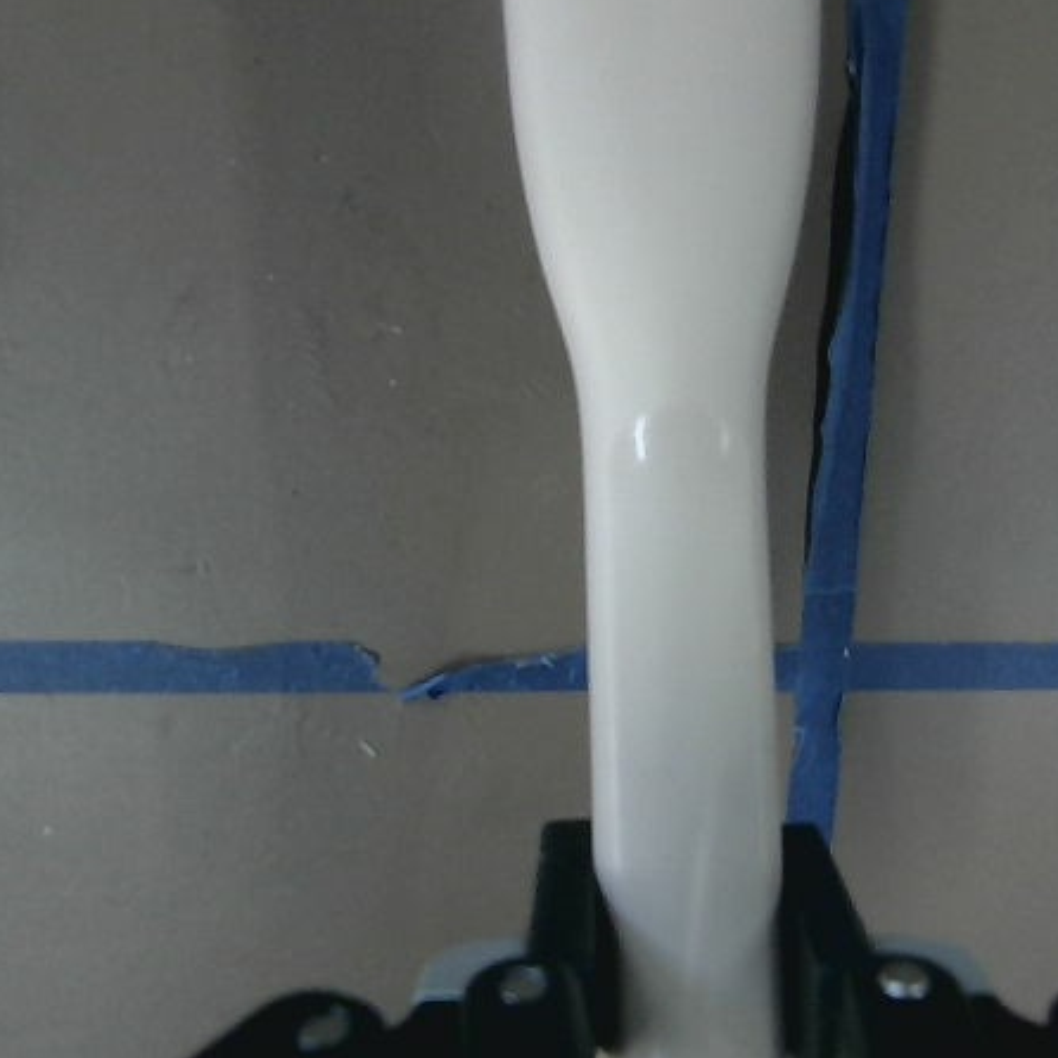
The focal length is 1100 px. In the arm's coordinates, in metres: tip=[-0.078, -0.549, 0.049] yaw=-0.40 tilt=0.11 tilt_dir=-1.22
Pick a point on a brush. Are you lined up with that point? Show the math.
Brush: pixel (670, 283)
Where the gripper would land: (683, 898)
Error right in the picture ≈ -0.002 m
Error up in the picture ≈ 0.088 m
Picture right, in the arm's axes = (cos(yaw), sin(yaw)) = (cos(-0.40), sin(-0.40)) = (0.921, -0.389)
Picture up, in the arm's axes = (-sin(yaw), cos(yaw)) = (0.389, 0.921)
Move = error right * picture right + error up * picture up = -0.002 * (0.921, -0.389) + 0.088 * (0.389, 0.921) = (0.032, 0.082) m
Goal = tip + move = (-0.078, -0.549) + (0.032, 0.082) = (-0.046, -0.467) m
Length of the move = sqrt(0.032^2 + 0.082^2) = 0.088 m
Lined up (within 0.02 m)? 0.088 >= 0.02, so no
